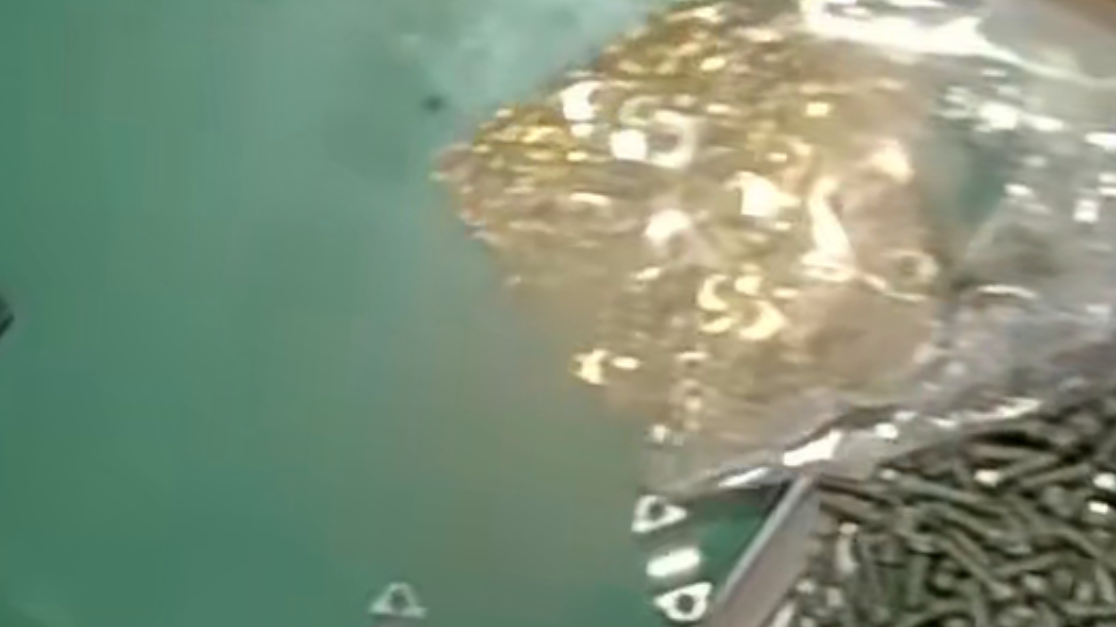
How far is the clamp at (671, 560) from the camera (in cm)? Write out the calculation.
Endpoints: (651, 494), (687, 626)
Actual size ≈ 4.6 cm
Size in pixels = √((687 − 651)² + (626 − 494)²) = 137 px
Focal length ≈ 1540 px
Depth = focal length × actual size ÷ size in pixels = 1540 × 4.6 ÷ 137 = 51.7 cm
